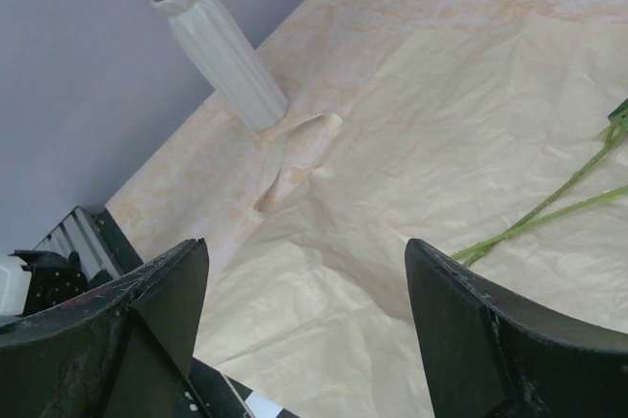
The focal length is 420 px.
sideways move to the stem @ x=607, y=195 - 0.275 m right
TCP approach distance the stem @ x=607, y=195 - 0.160 m
